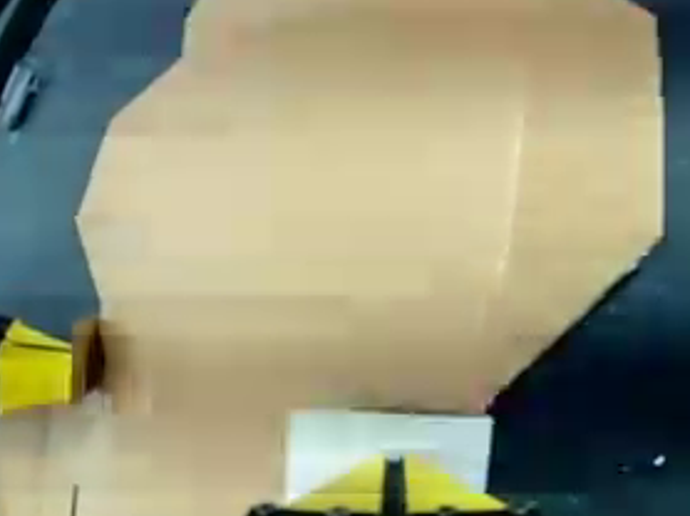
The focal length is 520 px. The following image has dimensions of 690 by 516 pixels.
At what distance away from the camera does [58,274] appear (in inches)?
11.05

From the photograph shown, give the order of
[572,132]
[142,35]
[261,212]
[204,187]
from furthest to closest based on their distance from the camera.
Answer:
[142,35] > [204,187] > [261,212] > [572,132]

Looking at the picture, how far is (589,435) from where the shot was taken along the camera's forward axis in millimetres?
99

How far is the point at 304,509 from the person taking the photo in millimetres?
79

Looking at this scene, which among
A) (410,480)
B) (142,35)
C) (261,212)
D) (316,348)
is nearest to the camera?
(410,480)

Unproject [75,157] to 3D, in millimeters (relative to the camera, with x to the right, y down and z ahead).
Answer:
(-186, -68, 318)

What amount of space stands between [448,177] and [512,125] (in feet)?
0.073

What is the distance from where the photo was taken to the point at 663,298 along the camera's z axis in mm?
97

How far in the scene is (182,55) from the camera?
0.846ft

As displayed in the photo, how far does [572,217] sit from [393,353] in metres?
0.056

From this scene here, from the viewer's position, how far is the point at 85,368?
208 millimetres

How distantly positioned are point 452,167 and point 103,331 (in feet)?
0.588

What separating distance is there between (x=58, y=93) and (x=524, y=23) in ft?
1.379

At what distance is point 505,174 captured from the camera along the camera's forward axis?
0.126 meters

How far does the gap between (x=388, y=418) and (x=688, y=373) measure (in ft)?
0.230

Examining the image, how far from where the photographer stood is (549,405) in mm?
106

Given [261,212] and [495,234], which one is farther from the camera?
[261,212]

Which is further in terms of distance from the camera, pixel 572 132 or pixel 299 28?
pixel 299 28

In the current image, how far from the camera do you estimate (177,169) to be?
21.7 centimetres

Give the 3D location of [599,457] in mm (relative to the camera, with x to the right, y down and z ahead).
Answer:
(54, 43, 96)

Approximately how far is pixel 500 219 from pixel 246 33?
0.157 meters

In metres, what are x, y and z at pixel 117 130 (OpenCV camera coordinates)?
(-0.128, -0.071, 0.266)

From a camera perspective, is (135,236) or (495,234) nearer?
(495,234)
